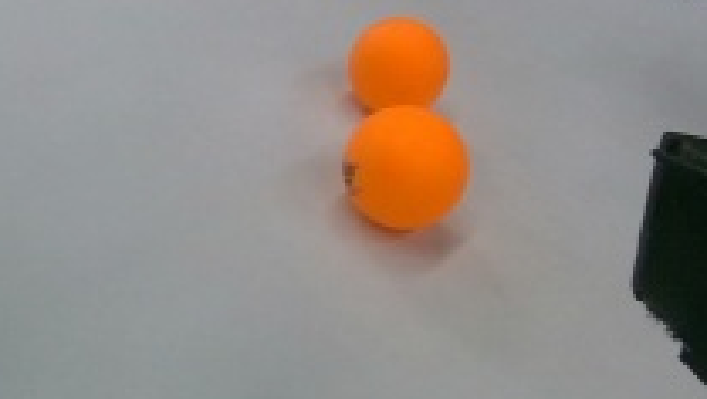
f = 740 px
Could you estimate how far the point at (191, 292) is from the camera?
About 8.1 inches
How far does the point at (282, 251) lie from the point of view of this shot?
About 9.0 inches
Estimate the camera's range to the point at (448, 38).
About 15.3 inches
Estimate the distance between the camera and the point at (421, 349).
About 8.5 inches
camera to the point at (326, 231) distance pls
About 9.6 inches
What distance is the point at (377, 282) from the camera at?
About 9.1 inches
